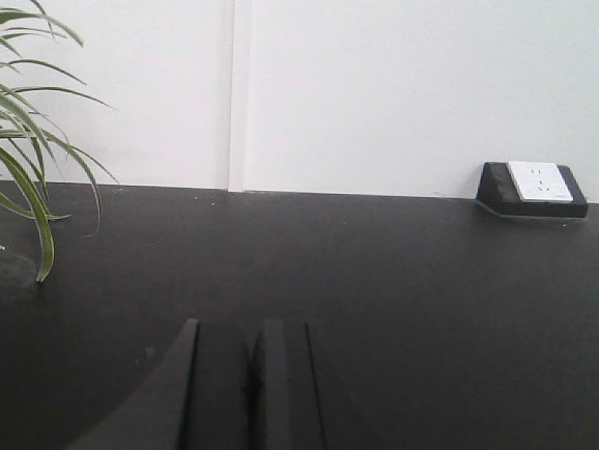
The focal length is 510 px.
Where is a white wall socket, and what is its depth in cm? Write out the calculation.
Position in the image: (538, 180)
Opposite edges: (513, 181), (564, 182)
Apparent size = sqrt((564 - 513)**2 + (182 - 181)**2) = 51 px
Physical size ~ 8.9 cm
Depth = focal length * physical size / apparent size = 510 * 8.9 / 51 = 89.0 cm
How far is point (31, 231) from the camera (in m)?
0.667
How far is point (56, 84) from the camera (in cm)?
82.2
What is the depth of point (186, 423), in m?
0.082
